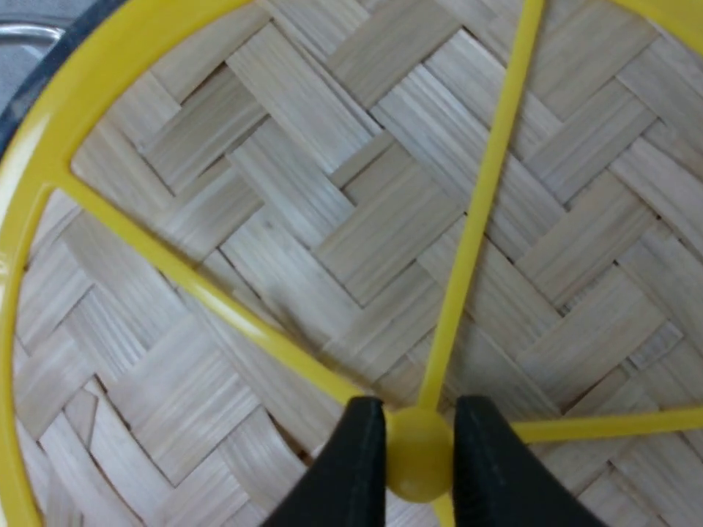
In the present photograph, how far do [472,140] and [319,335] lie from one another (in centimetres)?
4.6

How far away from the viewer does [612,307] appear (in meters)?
0.118

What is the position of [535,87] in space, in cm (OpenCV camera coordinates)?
(3.3, -3.2, 11.9)

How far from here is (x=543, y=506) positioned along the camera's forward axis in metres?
0.078

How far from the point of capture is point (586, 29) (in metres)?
0.121

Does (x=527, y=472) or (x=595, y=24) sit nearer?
(x=527, y=472)

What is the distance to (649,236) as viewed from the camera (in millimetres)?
116

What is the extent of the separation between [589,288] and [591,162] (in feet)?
0.075

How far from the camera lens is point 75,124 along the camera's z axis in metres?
0.139

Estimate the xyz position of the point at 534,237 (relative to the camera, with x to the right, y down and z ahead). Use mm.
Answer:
(33, -5, 118)

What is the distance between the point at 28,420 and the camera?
13.9cm

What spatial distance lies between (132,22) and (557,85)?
0.084 metres

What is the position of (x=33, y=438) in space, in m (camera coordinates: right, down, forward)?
(-0.064, 0.035, 0.138)

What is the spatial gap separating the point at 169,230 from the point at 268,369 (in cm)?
3.3

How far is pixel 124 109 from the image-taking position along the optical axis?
137mm

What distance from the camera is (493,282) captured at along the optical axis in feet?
0.390

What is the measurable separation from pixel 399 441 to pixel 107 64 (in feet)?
0.310

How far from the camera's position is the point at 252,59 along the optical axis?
0.449 feet

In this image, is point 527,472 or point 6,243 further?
point 6,243

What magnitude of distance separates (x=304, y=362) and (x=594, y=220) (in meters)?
0.059
